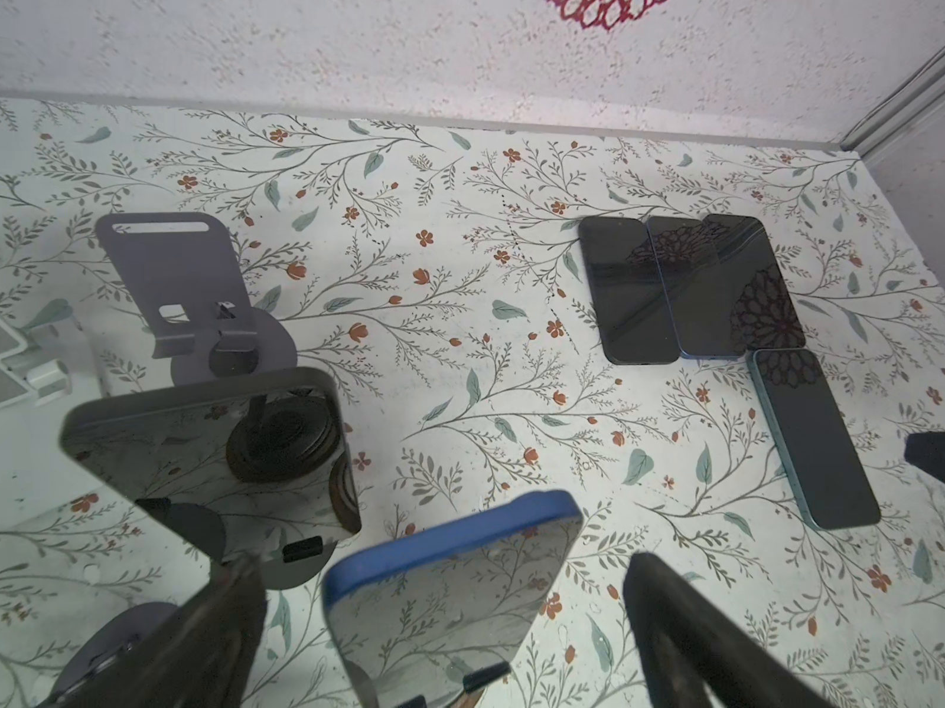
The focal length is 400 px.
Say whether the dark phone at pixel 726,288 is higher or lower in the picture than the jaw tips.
In the picture, the dark phone at pixel 726,288 appears higher than the jaw tips.
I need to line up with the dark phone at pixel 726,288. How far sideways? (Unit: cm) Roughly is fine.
That's 26 centimetres right.
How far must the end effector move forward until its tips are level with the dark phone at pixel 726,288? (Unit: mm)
Around 303 millimetres forward.
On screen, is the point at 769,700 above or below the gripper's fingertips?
In the frame, the point at 769,700 is below the gripper's fingertips.
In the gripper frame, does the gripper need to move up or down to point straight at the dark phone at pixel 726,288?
You'd move down.
